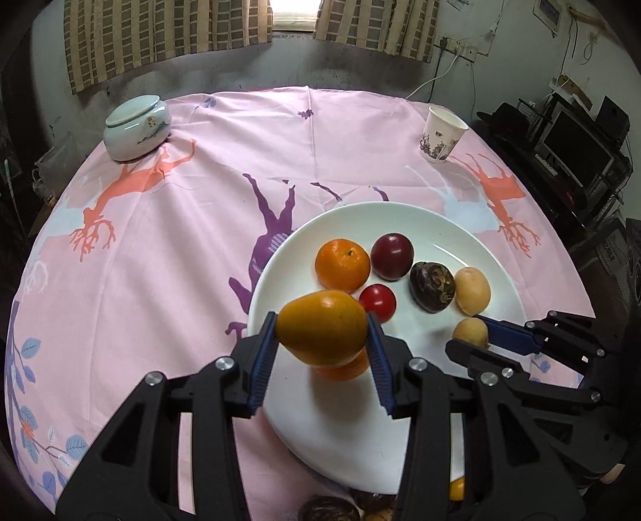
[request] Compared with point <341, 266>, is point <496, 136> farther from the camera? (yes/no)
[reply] yes
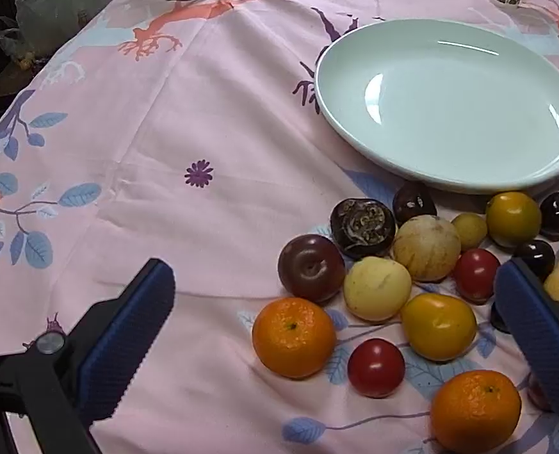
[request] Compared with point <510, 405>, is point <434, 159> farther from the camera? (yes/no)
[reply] yes
